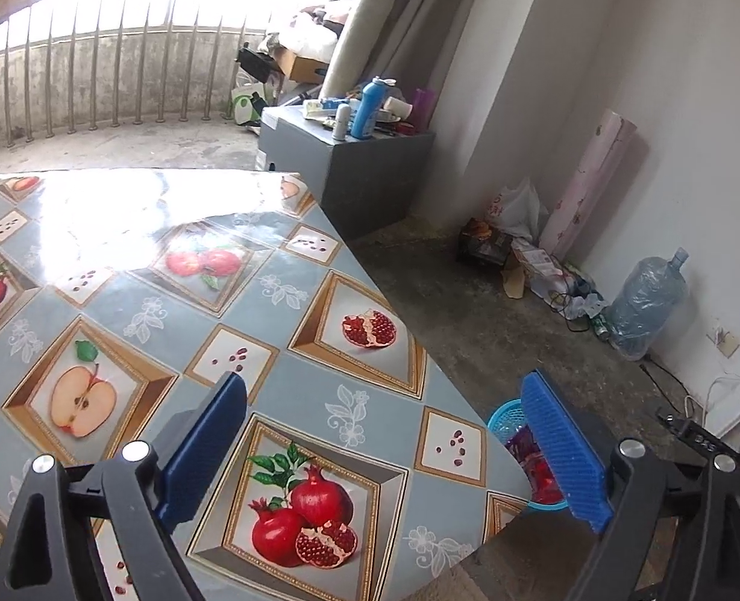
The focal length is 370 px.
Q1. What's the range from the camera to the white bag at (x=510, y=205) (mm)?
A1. 1460 millimetres

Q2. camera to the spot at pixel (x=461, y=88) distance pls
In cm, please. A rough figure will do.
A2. 123 centimetres

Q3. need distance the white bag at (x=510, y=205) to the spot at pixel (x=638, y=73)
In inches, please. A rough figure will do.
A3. 35 inches

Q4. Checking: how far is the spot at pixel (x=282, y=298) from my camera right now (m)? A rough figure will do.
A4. 0.38 metres

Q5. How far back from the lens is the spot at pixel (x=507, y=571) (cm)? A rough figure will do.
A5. 60 centimetres

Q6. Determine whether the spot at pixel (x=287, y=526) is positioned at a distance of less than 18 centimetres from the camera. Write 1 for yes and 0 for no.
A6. 0

